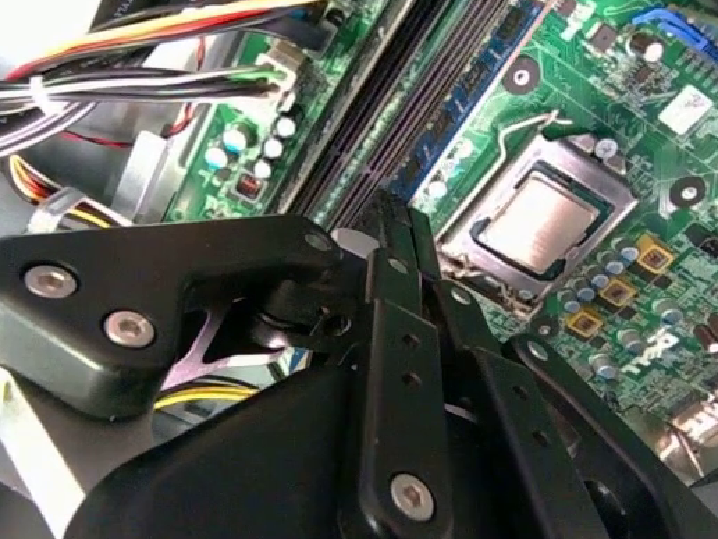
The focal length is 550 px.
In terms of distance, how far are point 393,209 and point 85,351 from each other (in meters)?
0.107

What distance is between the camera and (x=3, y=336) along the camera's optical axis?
2.80 inches

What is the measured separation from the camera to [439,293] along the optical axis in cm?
12.9

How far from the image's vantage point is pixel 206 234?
0.102 meters

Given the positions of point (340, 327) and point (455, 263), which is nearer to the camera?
point (340, 327)

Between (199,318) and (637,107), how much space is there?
6.09 inches

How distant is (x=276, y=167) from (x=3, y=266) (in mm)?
123

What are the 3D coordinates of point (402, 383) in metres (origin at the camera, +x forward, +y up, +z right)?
(0.085, -0.017, 0.007)

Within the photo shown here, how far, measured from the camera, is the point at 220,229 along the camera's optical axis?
10.5 centimetres

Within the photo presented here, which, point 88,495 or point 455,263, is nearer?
point 88,495

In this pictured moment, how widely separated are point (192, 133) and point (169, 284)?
0.130m

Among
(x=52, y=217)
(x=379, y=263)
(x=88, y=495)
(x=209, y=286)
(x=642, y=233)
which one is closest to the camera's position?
(x=88, y=495)

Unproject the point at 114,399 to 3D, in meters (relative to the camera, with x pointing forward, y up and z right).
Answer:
(0.072, -0.017, -0.032)

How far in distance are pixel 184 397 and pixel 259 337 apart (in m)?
0.107

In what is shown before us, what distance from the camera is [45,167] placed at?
0.709ft

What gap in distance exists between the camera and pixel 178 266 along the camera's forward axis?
9.1 cm

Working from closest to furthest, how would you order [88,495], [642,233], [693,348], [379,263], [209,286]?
[88,495]
[209,286]
[379,263]
[642,233]
[693,348]

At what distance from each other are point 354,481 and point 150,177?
17.2 cm

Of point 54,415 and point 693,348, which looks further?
point 693,348

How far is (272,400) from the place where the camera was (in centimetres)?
8.0

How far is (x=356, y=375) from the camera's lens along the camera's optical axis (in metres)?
0.089

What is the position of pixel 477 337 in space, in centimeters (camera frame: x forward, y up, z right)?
(11.9, -1.5, 2.5)

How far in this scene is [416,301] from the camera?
4.57 inches
